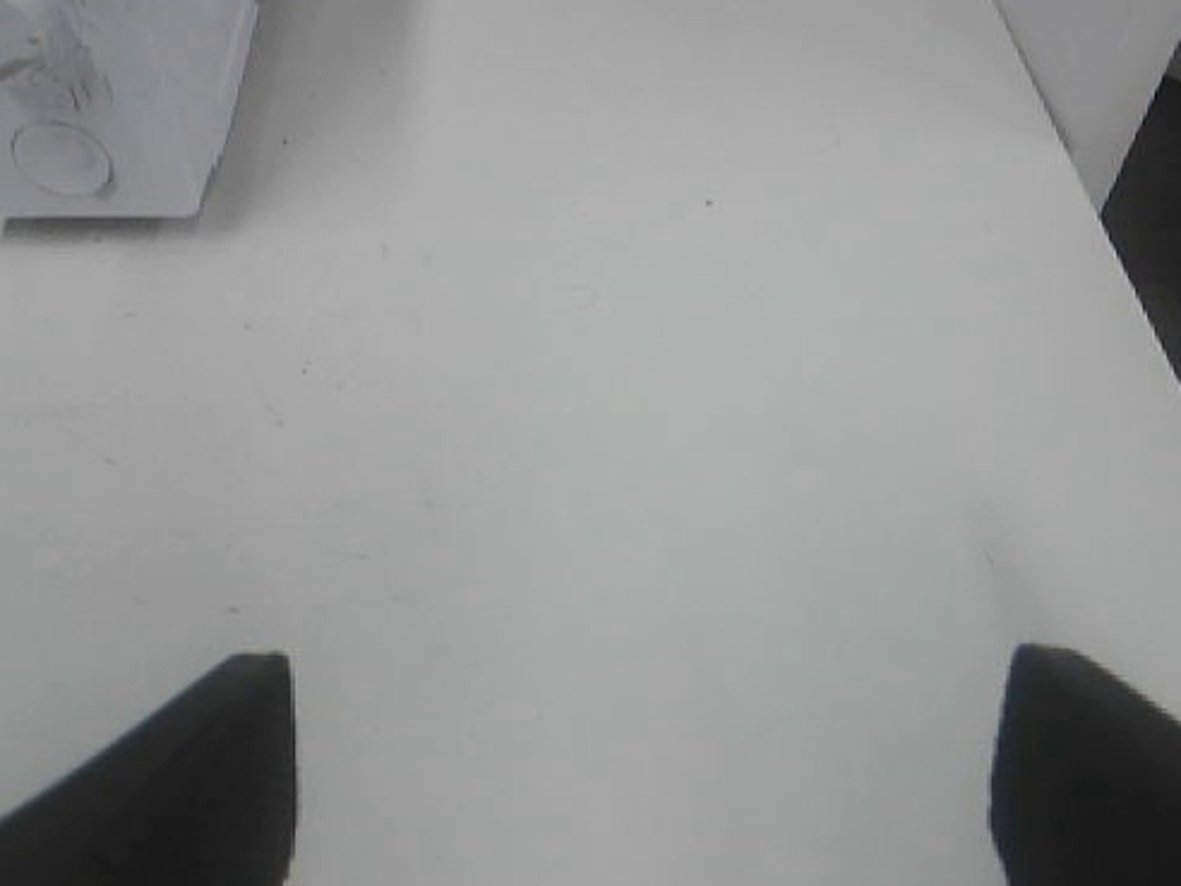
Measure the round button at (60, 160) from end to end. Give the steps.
True span ≈ 3.5 cm
Edges: (15, 160), (109, 160)
Span in pixels = 109 - 15 = 94 px
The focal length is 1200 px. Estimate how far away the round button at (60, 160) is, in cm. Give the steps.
Depth = focal length * true span / span in pixels = 1200 * 3.5 / 94 = 44.7 cm
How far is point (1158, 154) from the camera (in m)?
1.77
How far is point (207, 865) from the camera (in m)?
0.10
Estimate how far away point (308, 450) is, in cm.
44.8
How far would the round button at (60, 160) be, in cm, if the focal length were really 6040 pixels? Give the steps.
Depth = focal length * true span / span in pixels = 6040 * 3.5 / 94 = 224.9 cm
